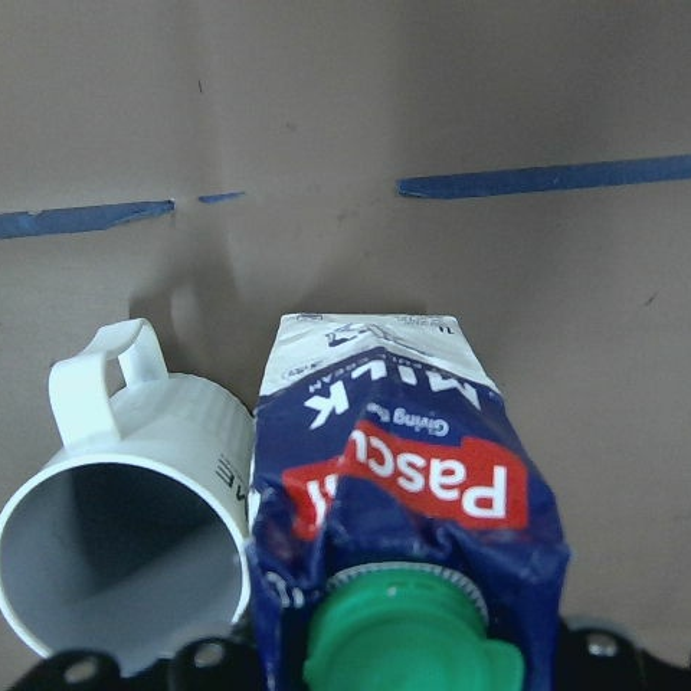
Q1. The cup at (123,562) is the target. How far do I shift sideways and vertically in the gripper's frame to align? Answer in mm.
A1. left by 98 millimetres / down by 37 millimetres

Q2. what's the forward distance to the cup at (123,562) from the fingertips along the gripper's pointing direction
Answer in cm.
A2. roughly 9.7 centimetres

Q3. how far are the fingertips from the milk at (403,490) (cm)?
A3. roughly 4.2 centimetres

